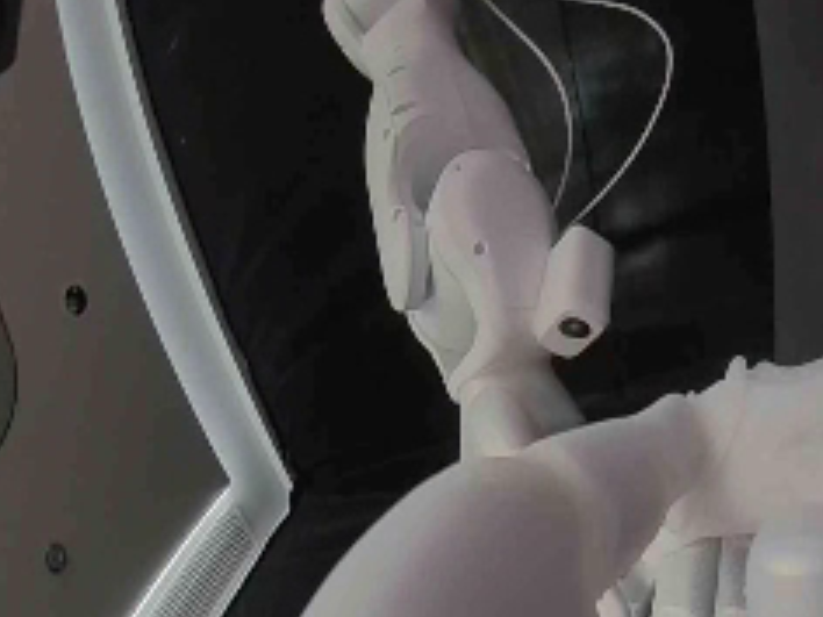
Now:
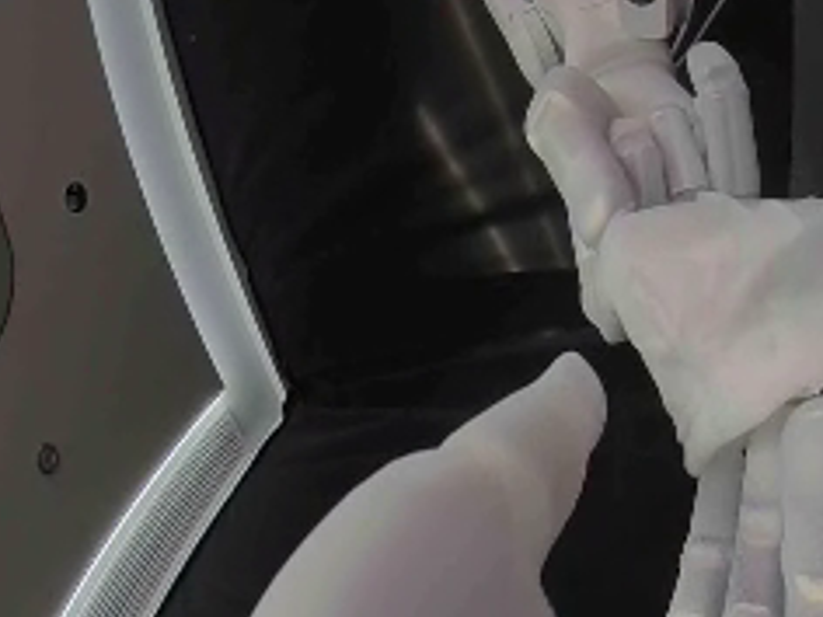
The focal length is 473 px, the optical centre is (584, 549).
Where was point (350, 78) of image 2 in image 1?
[339, 170]
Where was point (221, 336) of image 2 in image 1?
[225, 431]
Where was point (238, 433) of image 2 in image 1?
[246, 527]
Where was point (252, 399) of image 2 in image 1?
[259, 491]
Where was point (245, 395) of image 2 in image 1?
[252, 488]
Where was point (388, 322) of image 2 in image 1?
[389, 409]
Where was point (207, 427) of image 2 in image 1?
[216, 519]
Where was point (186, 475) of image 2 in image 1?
[195, 570]
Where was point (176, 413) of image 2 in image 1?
[183, 507]
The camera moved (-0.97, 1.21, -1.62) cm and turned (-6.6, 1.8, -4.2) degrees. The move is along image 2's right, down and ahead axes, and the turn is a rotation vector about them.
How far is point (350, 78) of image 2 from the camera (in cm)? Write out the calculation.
Same point in image 1: (339, 170)
Lens distortion: too large to triangulate
Depth by eye: about 76.7 cm
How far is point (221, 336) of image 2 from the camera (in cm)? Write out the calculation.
Same point in image 1: (225, 431)
Lens distortion: too large to triangulate
Depth by eye: about 106.5 cm
